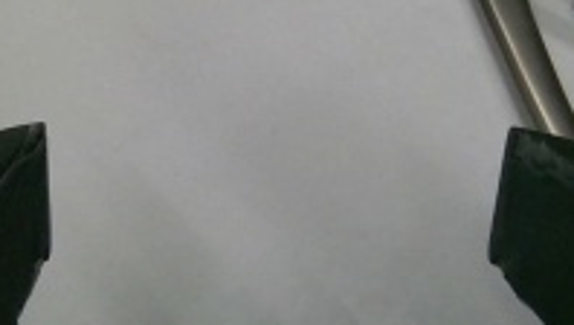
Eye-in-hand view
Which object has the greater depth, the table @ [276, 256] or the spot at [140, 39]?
spot at [140, 39]
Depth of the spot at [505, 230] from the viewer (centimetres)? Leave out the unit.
9.8
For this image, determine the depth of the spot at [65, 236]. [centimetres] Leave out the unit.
14.6
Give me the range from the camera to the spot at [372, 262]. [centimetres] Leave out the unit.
14.4
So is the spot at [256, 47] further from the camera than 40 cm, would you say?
nope
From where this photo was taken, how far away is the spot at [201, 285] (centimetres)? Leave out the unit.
14.0
